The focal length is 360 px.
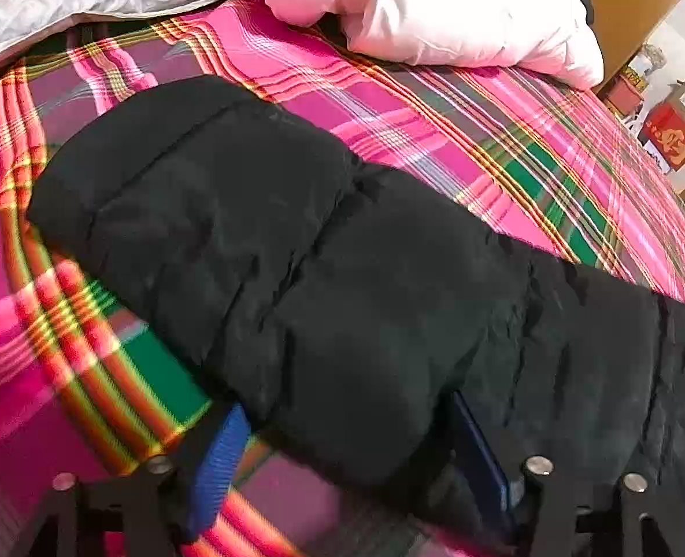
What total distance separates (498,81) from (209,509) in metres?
0.487

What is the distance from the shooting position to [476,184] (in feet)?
0.714

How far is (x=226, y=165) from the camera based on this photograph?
119mm

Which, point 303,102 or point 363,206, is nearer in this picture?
point 363,206

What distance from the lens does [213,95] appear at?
5.27 inches

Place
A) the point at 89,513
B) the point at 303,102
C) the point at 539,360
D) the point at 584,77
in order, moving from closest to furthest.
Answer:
the point at 89,513
the point at 539,360
the point at 303,102
the point at 584,77

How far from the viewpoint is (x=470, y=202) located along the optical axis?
0.204 m

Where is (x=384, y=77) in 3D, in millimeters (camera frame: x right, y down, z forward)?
(34, -165, 257)

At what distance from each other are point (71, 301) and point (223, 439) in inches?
2.93

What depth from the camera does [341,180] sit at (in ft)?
0.431

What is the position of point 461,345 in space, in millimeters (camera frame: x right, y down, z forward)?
(39, 22, 111)

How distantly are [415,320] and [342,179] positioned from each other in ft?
0.195

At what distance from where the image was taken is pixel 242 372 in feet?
0.322

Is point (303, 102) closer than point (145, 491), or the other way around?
point (145, 491)

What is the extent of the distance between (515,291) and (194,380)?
0.123m

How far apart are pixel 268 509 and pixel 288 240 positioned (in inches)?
3.40

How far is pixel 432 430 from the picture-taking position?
101mm

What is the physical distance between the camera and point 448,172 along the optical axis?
8.34 inches

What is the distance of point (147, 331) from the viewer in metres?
0.104

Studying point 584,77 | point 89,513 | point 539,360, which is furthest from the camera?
point 584,77

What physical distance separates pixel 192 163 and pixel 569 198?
0.997ft

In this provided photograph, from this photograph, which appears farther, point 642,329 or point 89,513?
point 642,329

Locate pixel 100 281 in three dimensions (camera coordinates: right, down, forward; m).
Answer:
(-0.086, 0.000, 0.105)
